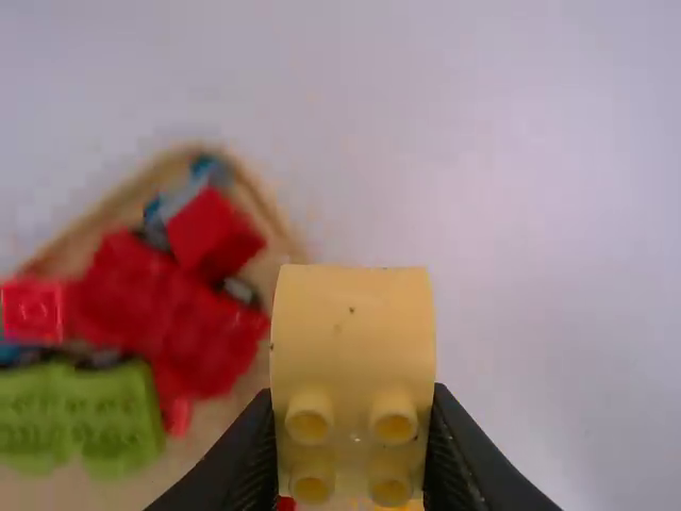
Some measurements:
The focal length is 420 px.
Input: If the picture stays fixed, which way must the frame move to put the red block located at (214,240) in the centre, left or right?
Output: left
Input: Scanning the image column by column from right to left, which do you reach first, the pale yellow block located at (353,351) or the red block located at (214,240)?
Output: the pale yellow block
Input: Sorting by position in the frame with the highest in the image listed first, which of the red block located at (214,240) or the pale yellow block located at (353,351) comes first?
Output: the red block
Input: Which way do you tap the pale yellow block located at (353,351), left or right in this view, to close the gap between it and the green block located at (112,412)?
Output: left
